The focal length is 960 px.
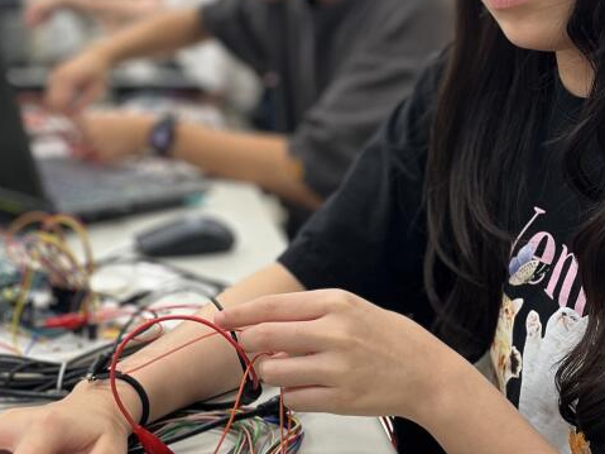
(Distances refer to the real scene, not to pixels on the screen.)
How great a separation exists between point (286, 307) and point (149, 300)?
1.34ft

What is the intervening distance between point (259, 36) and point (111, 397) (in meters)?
1.55

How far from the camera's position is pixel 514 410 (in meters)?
0.68

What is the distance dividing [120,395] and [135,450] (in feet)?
0.17

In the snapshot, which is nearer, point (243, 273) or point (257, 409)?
point (257, 409)

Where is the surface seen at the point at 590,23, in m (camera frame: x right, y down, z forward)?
(0.21, -0.15, 0.73)

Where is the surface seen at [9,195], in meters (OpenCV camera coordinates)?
(-0.42, -0.05, 1.36)

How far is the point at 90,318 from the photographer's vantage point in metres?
0.94

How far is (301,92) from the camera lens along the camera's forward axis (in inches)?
80.5

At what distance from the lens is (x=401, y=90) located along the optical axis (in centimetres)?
161

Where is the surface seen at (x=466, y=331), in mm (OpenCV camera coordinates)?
(151, 97, 904)

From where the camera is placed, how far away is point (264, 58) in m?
2.18

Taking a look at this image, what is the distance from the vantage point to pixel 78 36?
3209mm

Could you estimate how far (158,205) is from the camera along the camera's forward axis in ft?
4.88

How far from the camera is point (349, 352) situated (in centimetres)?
65

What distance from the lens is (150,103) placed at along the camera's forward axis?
2514mm

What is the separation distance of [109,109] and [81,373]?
66.1 inches

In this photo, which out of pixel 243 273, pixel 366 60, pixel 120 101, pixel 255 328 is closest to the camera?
pixel 255 328

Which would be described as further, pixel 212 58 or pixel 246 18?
pixel 212 58

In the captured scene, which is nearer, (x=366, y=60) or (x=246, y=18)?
(x=366, y=60)

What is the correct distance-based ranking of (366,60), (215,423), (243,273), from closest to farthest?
1. (215,423)
2. (243,273)
3. (366,60)

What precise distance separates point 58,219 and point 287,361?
49 cm

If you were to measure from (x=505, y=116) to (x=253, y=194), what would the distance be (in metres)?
0.81
